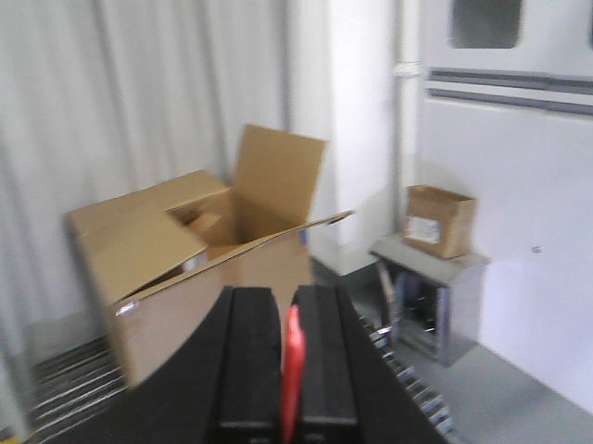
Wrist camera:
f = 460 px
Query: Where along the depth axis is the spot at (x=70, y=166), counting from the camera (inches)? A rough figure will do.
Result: 55 in
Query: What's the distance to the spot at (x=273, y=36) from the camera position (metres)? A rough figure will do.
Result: 1.52 m
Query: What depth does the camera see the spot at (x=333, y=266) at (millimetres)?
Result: 1937 mm
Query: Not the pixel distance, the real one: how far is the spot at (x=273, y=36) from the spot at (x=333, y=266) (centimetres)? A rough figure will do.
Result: 95 cm
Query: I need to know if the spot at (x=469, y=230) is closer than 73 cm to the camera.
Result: No
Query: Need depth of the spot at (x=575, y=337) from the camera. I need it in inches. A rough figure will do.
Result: 51 in
